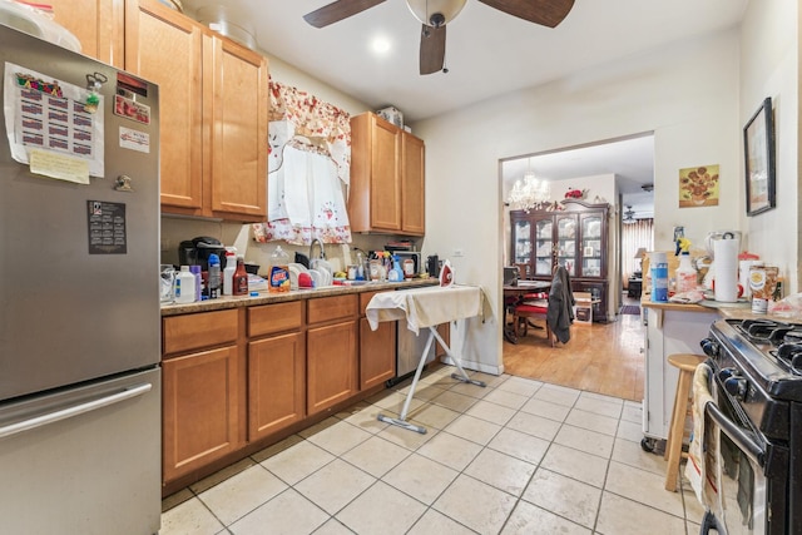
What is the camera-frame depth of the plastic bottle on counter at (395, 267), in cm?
312.1
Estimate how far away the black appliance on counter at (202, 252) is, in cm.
193.3
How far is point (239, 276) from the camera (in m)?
1.996
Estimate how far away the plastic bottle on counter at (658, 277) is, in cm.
189.6
